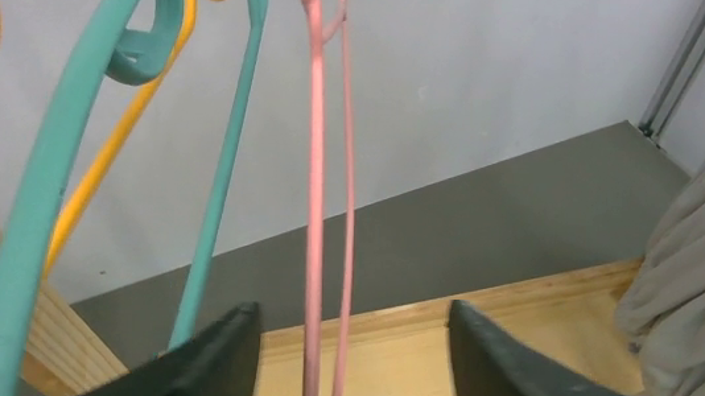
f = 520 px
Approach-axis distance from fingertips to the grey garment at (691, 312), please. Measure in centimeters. 12.7 centimeters
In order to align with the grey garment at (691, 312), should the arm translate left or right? Right
